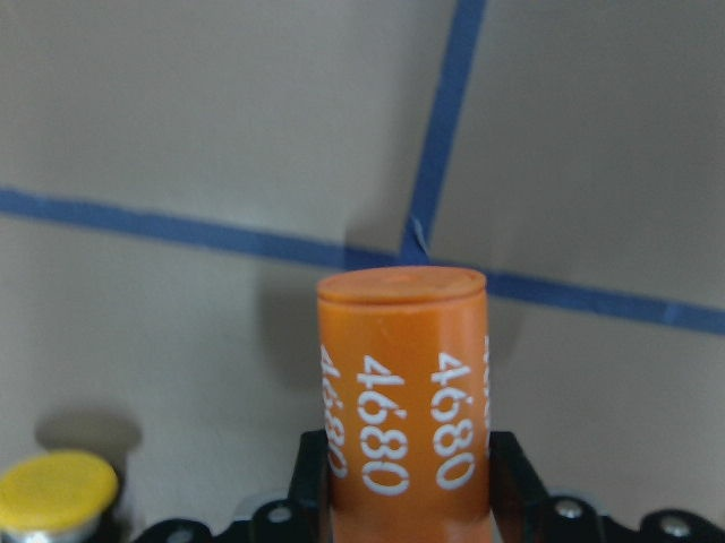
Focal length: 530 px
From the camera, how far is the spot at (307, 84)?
17.1 cm from the camera.
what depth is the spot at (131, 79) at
17.0 cm from the camera.
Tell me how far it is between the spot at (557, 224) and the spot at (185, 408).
I get 14.7 cm.
